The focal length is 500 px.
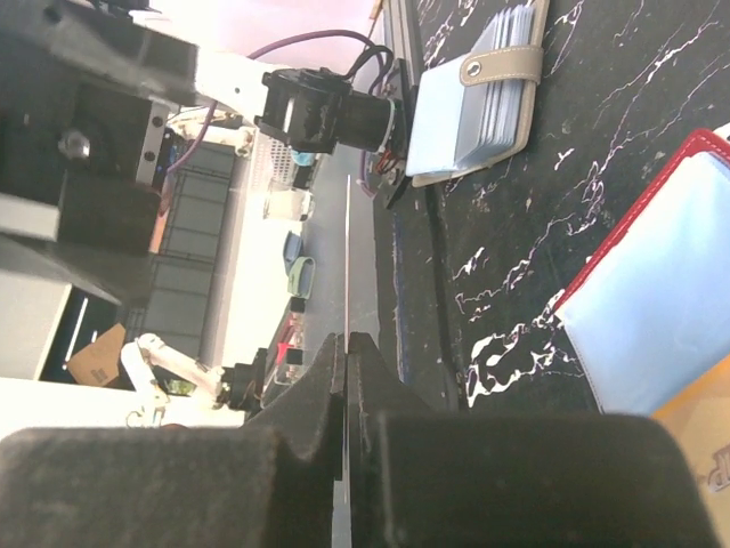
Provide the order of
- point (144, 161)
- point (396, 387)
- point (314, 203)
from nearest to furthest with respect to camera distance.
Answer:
point (396, 387), point (144, 161), point (314, 203)

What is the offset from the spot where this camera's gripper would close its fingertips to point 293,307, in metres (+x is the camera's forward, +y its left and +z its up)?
(0.812, 0.135, -0.045)

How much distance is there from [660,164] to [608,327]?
74mm

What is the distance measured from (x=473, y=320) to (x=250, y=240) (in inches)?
98.62

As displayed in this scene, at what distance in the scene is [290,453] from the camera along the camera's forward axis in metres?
0.039

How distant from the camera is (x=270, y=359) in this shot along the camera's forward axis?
1110 millimetres

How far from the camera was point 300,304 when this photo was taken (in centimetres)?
95.0

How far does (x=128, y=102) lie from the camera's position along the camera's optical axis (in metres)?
0.267

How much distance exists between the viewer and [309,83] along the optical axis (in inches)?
20.36

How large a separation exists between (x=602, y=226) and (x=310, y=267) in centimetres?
71.6

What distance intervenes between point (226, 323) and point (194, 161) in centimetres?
106.0

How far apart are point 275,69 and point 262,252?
87.71 inches

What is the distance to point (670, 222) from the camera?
19.0 cm

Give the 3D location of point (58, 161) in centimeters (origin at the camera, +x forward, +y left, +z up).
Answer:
(26.3, 16.6, 6.1)

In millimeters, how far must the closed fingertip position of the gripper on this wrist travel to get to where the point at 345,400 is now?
59

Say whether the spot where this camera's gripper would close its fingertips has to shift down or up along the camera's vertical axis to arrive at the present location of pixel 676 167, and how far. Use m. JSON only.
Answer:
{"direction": "up", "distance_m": 0.063}

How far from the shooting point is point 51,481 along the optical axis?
0.100 ft

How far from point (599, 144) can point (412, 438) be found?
261 mm

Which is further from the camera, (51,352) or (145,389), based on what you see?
(51,352)

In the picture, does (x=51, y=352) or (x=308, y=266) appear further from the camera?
(x=51, y=352)

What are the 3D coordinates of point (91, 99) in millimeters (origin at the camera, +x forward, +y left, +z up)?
(258, 145, 92)

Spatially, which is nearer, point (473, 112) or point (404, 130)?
point (473, 112)

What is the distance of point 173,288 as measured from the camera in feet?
8.158

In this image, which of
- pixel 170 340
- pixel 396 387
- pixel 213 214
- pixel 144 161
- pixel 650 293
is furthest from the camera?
pixel 213 214

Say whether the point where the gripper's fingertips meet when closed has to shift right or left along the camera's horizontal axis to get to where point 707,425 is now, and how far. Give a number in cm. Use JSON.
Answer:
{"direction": "right", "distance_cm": 11.5}

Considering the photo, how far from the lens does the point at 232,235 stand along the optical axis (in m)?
2.722

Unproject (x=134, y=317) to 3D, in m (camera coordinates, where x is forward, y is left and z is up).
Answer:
(2.620, 1.242, -0.236)
